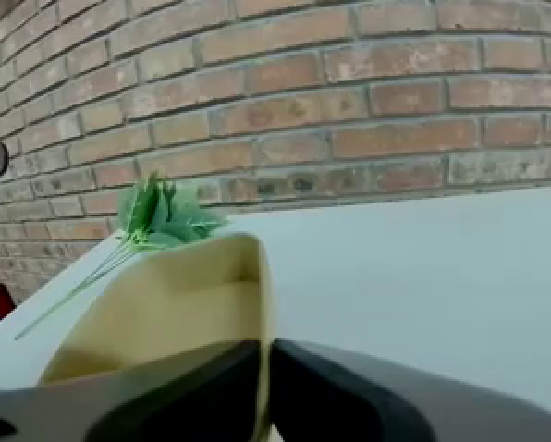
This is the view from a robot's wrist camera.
Query: How far away does the point at (x=128, y=178) sit from the point where this was shot? Answer in cm. Just the number.
Result: 49.4
Query: Distance from camera: which is greater, the container located at (x=159, y=311) or the point at (x=455, y=241)?
Result: point at (x=455, y=241)
Query: I want the one farther from the camera, the point at (x=446, y=108) or the point at (x=450, y=341).
Result: point at (x=446, y=108)
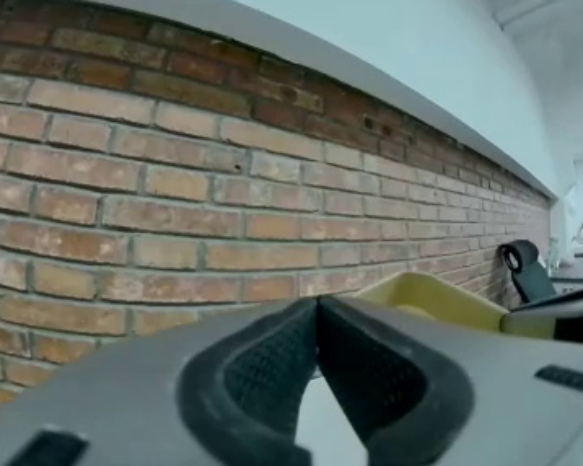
Query: How far away does the container located at (x=429, y=294) sit from the point where this was shot? Answer in cm. Just the number.
Result: 22.8
Query: Distance from camera: which is greater, the point at (x=186, y=256) or the point at (x=525, y=90)?
Result: point at (x=525, y=90)
Query: I want the one farther from the camera, the point at (x=471, y=103) or the point at (x=513, y=46).
Result: point at (x=513, y=46)
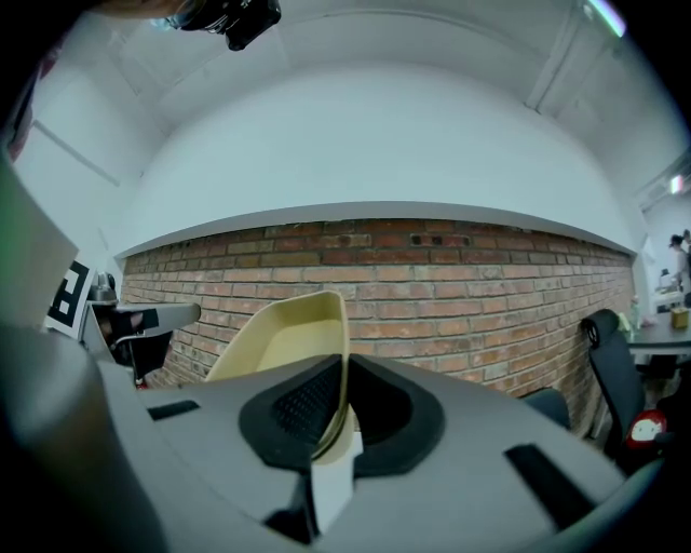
Query: How far away does the point at (x=428, y=333) sit from the point where this was shot? Answer in cm. Just the number.
Result: 44.4
Query: Distance from camera: which is greater, the tray located at (x=283, y=340) or the point at (x=375, y=220)?
Result: point at (x=375, y=220)
Query: I want the one farther from the camera, the point at (x=346, y=200) or the point at (x=424, y=258).
Result: point at (x=424, y=258)
